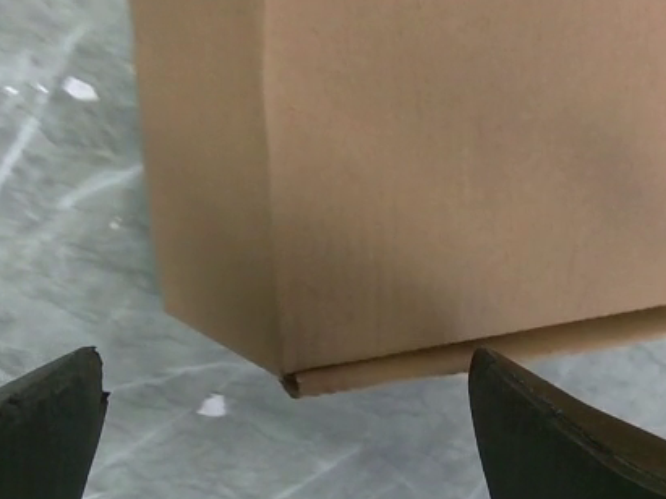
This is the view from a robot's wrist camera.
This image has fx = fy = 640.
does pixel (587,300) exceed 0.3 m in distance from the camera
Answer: no
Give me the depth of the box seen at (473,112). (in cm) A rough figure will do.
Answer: 14 cm
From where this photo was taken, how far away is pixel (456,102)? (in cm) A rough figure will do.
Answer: 13 cm
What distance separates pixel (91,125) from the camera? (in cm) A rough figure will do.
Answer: 17 cm
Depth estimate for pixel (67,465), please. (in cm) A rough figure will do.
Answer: 12 cm
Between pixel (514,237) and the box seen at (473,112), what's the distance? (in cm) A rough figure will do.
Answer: 3 cm
